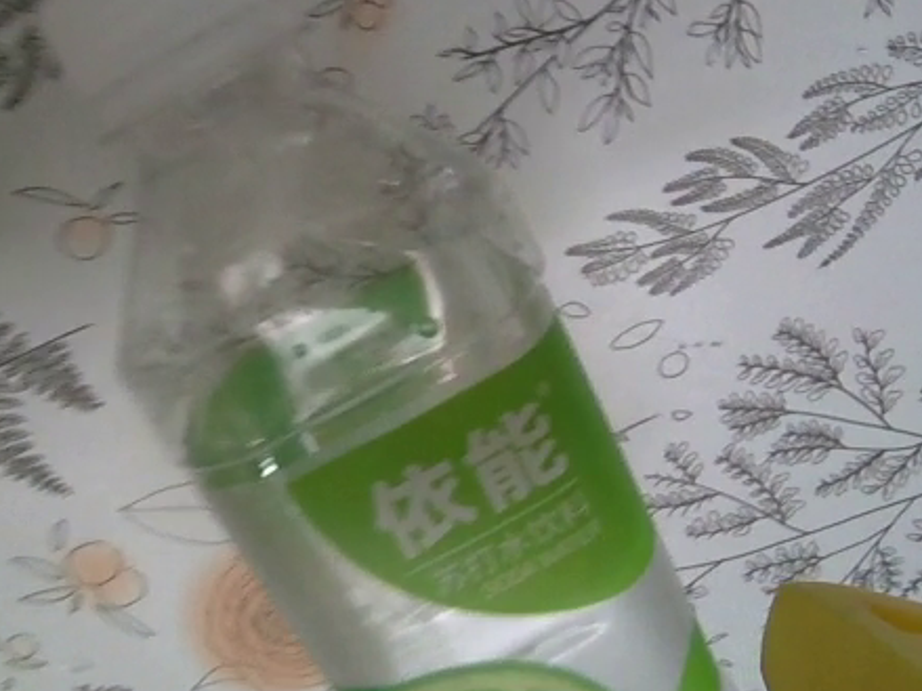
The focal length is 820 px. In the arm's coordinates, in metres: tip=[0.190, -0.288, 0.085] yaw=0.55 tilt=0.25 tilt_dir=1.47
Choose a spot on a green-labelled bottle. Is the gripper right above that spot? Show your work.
Green-labelled bottle: at (439, 471)
Going straight down, the gripper lands at: (339, 560)
Offset right in the picture ≈ 0.012 m
Offset up in the picture ≈ 0.012 m
Picture right, in the arm's axes = (cos(yaw), sin(yaw)) = (cos(0.55), sin(0.55)) = (0.853, 0.523)
Picture up, in the arm's axes = (-sin(yaw), cos(yaw)) = (-0.523, 0.853)
Move = offset right × picture right + offset up × picture up = 0.012 × (0.853, 0.523) + 0.012 × (-0.523, 0.853) = (0.004, 0.017) m
New position = tip + move = (0.190, -0.288) + (0.004, 0.017) = (0.194, -0.271) m
Length of the move = √(0.004² + 0.017²) = 0.017 m
Lined up (within 0.02 m)? 0.017 < 0.02, so yes
